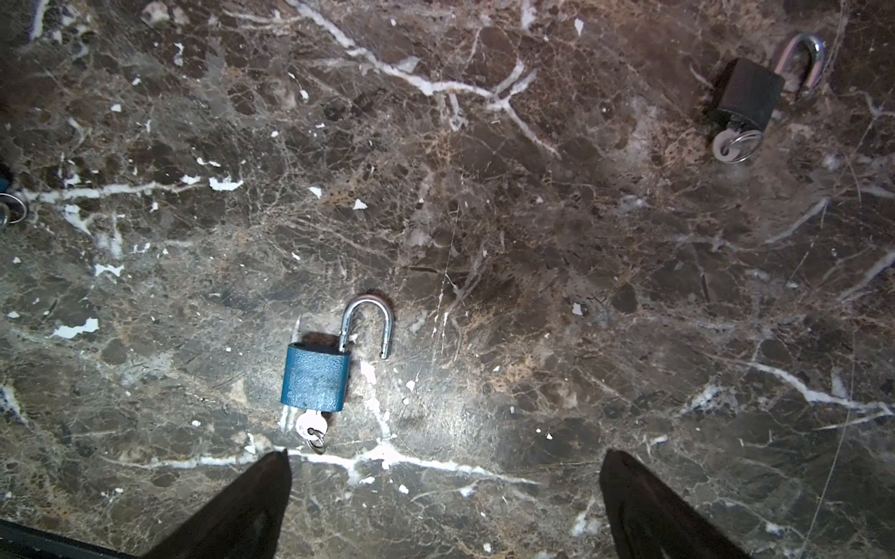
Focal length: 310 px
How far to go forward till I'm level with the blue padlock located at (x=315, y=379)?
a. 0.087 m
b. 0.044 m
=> a
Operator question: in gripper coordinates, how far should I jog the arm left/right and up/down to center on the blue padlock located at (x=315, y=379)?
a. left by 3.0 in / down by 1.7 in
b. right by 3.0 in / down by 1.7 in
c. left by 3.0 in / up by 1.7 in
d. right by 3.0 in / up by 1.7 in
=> a
